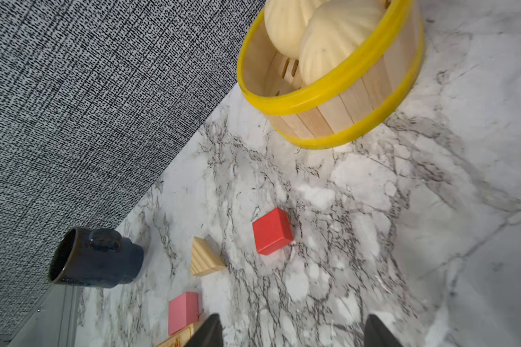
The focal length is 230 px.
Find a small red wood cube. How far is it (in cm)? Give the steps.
Position in the image: (272, 231)
Opposite edges: (255, 241), (288, 222)
Apparent size = √((288 − 255)² + (241 − 222)²) = 38 px
True size ≈ 3.4 cm
Depth = focal length × true size ÷ apparent size = 230 × 3.4 ÷ 38 = 20.6 cm
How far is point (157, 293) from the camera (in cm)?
28.6
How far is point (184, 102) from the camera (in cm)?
41.1
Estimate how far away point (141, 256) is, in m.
0.327
